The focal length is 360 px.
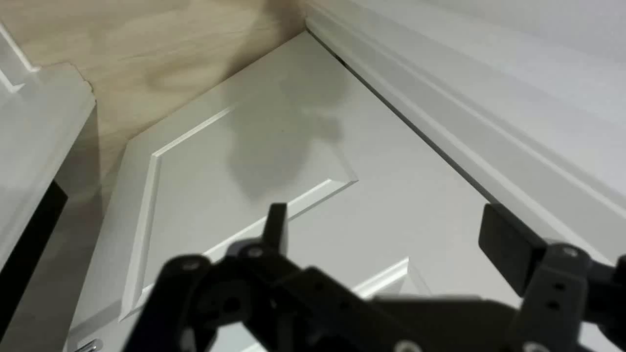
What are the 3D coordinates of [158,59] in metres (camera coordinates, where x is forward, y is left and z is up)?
(1.267, 0.554, 0.415)

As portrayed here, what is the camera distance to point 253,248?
11.6 centimetres

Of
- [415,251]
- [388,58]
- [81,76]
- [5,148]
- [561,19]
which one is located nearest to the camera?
[415,251]

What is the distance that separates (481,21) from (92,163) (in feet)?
4.632

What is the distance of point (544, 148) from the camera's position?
39.9cm

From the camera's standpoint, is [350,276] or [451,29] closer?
[350,276]

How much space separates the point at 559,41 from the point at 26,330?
99.27 inches

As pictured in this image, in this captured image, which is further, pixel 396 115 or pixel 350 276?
pixel 396 115

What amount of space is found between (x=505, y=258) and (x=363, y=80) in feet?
2.458

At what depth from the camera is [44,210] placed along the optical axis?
123.9 cm

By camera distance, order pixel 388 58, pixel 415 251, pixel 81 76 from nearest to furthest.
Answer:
pixel 415 251
pixel 388 58
pixel 81 76

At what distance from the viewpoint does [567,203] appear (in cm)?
37.7

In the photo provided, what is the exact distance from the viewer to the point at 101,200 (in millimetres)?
1505

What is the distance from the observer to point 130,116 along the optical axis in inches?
53.13

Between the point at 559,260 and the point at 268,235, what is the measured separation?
0.308 feet

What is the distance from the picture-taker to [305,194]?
615 millimetres

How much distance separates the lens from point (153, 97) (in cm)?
133.2

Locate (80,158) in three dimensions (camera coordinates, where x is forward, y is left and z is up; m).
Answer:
(1.388, 0.907, 0.073)

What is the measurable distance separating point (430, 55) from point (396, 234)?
336 millimetres

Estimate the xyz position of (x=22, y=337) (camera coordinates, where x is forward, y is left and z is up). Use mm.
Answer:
(1904, 1552, -850)

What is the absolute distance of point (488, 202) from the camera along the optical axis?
1.535 ft

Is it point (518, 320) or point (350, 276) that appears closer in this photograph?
point (518, 320)

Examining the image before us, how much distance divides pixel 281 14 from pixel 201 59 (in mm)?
333
